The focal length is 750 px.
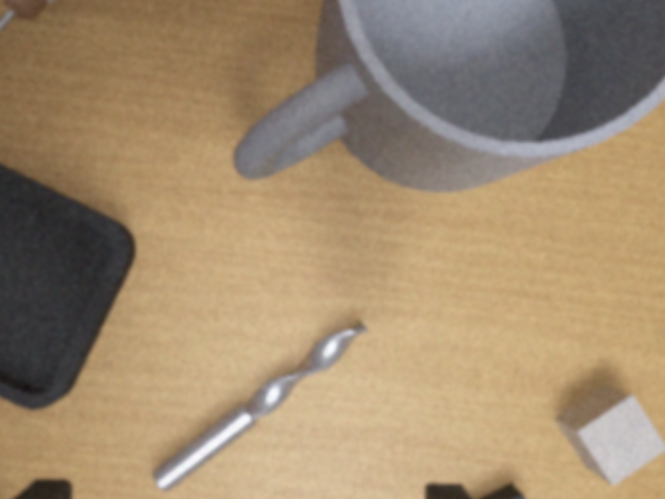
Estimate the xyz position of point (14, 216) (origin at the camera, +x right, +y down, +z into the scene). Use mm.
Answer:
(-108, -11, 252)

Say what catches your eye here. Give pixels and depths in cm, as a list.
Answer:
- block (611, 434): 24.7 cm
- mug (498, 26): 26.5 cm

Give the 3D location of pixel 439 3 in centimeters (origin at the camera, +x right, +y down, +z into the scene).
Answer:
(3.6, -8.2, 26.3)

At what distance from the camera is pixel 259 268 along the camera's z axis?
0.857ft

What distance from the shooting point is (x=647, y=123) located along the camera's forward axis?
27.2 centimetres

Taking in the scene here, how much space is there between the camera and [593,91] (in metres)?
0.23

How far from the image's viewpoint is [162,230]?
0.26 meters

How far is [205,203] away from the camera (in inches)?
10.25

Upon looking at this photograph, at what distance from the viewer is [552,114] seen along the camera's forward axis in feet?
0.87

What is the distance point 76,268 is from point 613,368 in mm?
192

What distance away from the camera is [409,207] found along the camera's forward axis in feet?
0.87

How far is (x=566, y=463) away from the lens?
0.879 ft
